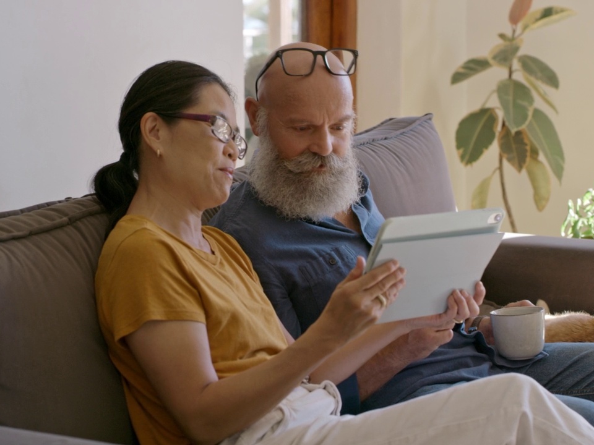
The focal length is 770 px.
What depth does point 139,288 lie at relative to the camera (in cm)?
115

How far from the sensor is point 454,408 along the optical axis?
1.09 meters

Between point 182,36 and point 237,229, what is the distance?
2.60 feet

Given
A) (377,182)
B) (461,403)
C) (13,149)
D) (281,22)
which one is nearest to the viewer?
(461,403)

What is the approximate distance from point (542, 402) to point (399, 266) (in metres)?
0.28

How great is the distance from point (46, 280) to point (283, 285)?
519 mm

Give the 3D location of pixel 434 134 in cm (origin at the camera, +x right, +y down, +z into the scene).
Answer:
(45, -29, 253)

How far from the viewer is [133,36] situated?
1.99 meters

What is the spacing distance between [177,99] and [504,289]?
4.35ft

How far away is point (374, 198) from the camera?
6.90ft

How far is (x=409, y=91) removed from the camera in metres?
3.71

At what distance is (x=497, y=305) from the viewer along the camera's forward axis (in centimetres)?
228

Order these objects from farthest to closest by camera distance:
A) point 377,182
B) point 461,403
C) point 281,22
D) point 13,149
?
point 281,22 → point 377,182 → point 13,149 → point 461,403

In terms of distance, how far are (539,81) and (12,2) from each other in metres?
2.67

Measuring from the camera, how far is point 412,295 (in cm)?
125

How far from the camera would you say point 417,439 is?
107cm

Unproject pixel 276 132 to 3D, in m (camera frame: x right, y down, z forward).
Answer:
(-0.04, -0.20, 1.72)

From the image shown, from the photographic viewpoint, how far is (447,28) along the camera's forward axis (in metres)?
4.03

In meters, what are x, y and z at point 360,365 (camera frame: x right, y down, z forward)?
(0.12, 0.27, 1.47)

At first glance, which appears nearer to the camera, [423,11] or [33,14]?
[33,14]

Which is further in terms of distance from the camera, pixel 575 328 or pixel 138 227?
pixel 575 328

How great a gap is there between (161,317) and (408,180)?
1.28 metres

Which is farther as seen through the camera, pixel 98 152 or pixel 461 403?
pixel 98 152
